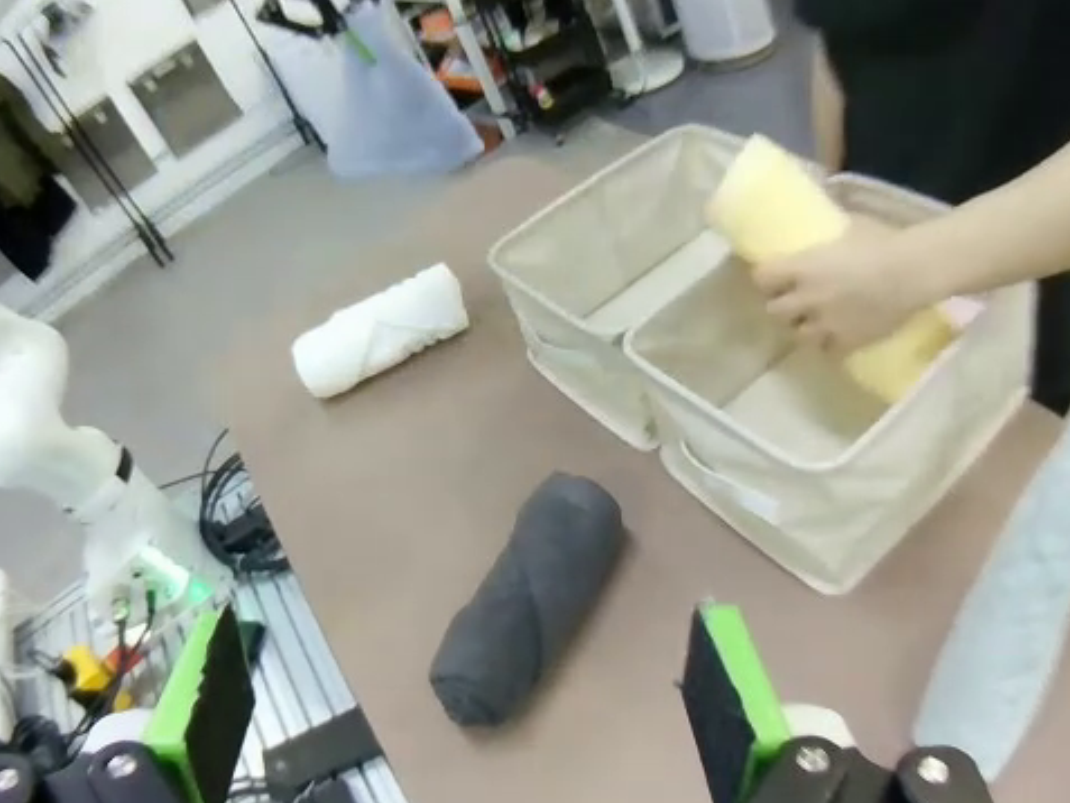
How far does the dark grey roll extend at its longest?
212 mm
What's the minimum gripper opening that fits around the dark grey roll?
81 mm
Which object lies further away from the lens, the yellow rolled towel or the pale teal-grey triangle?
The yellow rolled towel
